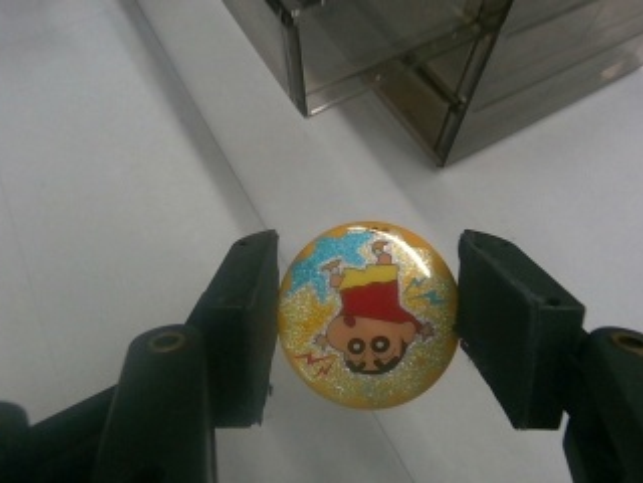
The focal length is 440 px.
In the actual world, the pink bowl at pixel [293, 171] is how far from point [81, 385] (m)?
Can't see any pink bowl
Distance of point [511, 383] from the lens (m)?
0.075 m
